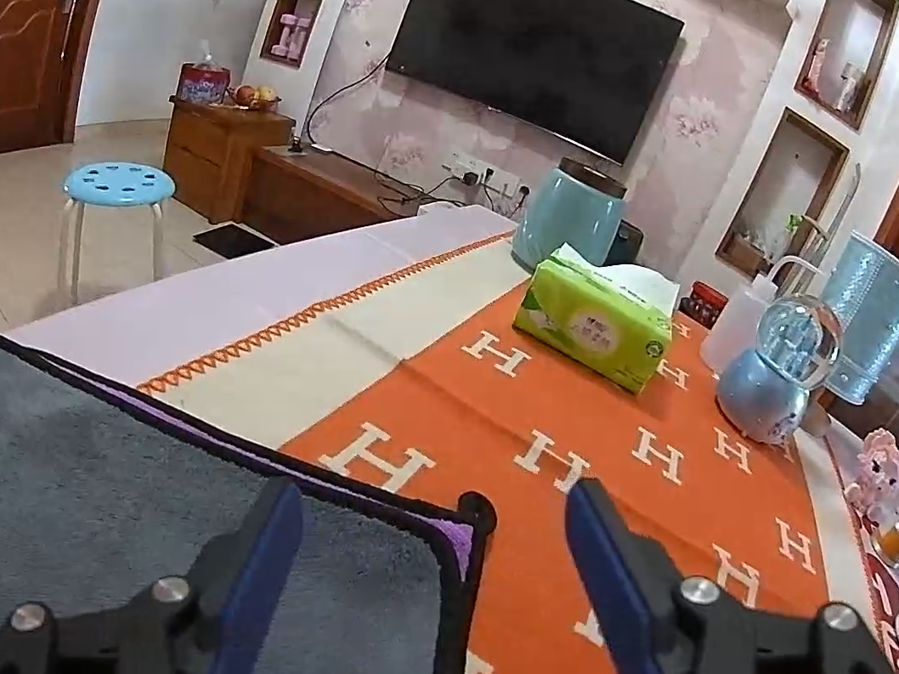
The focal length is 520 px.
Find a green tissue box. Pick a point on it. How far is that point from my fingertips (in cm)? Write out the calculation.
Where the fingertips would meet: at (437, 492), depth ≈ 12.9 cm
Green tissue box: at (607, 320), depth ≈ 42.8 cm
Forward = object depth - fingertip depth = 42.8 - 12.9 = 29.9 cm
Right of the fingertips ≈ 14.9 cm
Down from the fingertips ≈ -6.2 cm
Straight-line distance = √(forward² + right² + down²) = √(29.9² + 14.9² + (-6.2)²) = 34.0 cm
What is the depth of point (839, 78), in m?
1.254
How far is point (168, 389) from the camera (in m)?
0.254
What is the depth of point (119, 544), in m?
0.164
